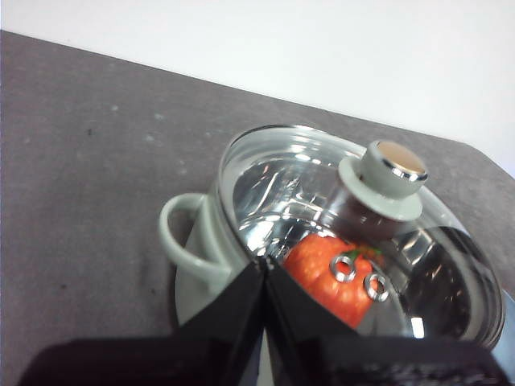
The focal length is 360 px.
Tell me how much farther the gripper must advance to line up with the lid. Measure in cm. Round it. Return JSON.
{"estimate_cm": 24}

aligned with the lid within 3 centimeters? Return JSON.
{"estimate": false}

